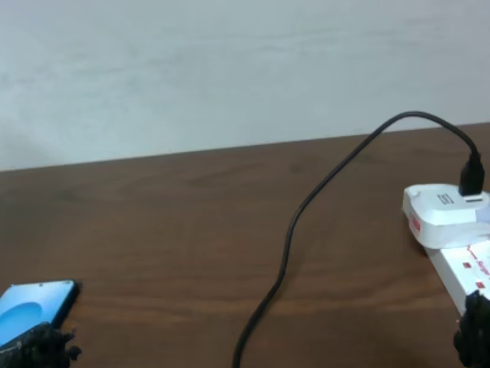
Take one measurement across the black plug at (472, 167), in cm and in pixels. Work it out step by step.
True size ~ 3.5 cm
Endpoints: (469, 195), (475, 152)
Apparent size = sqrt((475 - 469)**2 + (195 - 152)**2) = 43 px
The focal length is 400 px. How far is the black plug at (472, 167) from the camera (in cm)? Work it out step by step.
Depth = focal length * true size / apparent size = 400 * 3.5 / 43 = 32.6 cm
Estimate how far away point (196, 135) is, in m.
0.612
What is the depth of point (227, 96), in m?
0.578
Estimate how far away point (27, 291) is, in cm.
37.4
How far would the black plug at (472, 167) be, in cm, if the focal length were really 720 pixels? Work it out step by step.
Depth = focal length * true size / apparent size = 720 * 3.5 / 43 = 58.6 cm
